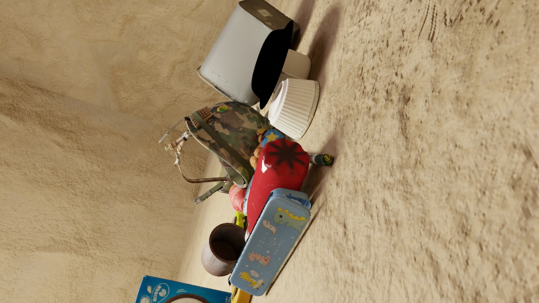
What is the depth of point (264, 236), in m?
0.549
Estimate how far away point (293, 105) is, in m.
0.683
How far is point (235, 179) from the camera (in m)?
0.988
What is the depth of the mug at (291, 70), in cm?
80.2
